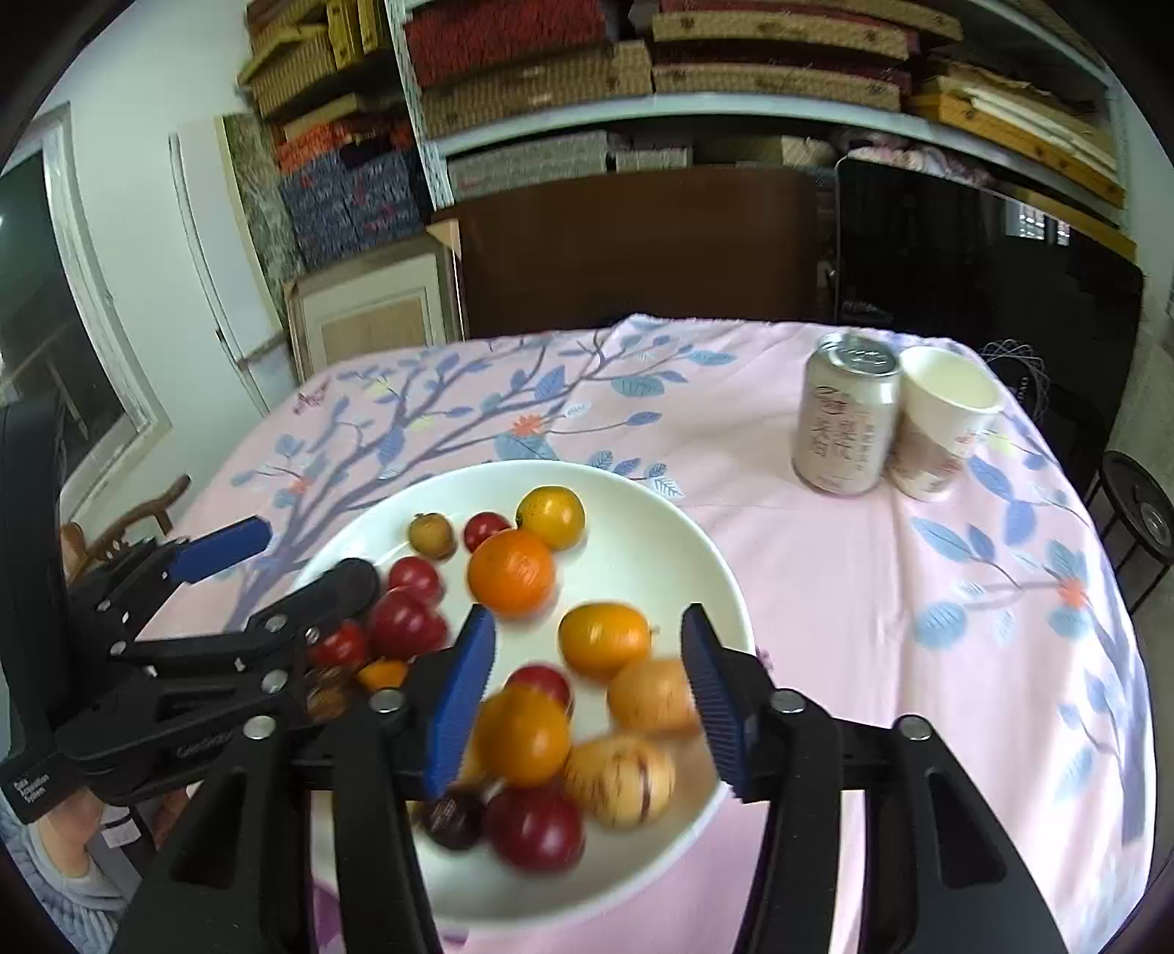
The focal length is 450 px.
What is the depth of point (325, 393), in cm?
50.7
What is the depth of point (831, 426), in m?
0.235
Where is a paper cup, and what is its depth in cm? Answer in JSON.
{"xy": [943, 423], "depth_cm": 19.8}
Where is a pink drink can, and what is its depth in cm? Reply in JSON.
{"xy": [844, 423], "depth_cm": 22.7}
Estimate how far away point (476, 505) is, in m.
0.279
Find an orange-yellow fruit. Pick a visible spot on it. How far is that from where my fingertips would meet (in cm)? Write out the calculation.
Where the fingertips would meet: at (593, 625), depth ~ 12.9 cm
Orange-yellow fruit: at (604, 639), depth ~ 18.4 cm
Ahead = object depth - fingertip depth = 18.4 - 12.9 = 5.5 cm
Right of the fingertips ~ 0.5 cm
Down from the fingertips ~ 2.2 cm
Total distance = sqrt(ahead**2 + right**2 + down**2) = sqrt(5.5**2 + 0.5**2 + 2.2**2) = 5.9 cm
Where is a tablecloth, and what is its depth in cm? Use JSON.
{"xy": [881, 602], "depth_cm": 20.3}
